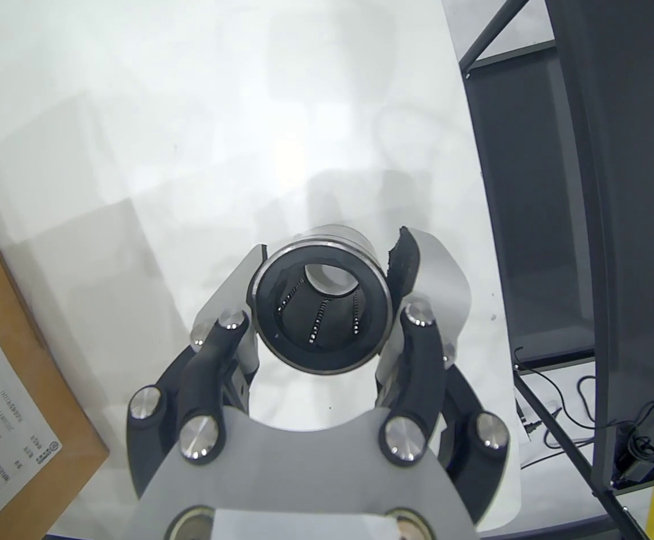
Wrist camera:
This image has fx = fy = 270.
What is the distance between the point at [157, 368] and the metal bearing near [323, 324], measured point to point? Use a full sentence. Measured point to point, the point at [157, 368] and the metal bearing near [323, 324] are 16.9cm apart.
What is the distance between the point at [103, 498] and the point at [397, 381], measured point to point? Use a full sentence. Measured point to point, the point at [103, 498] and the point at [397, 381] are 38.8cm apart.
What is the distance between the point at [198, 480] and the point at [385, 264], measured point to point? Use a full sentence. Measured point to point, the point at [198, 480] and the point at [385, 264] are 13.9cm apart.
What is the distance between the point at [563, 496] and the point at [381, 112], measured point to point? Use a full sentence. Measured point to point, the point at [563, 496] and the point at [381, 112] are 142.0cm apart.
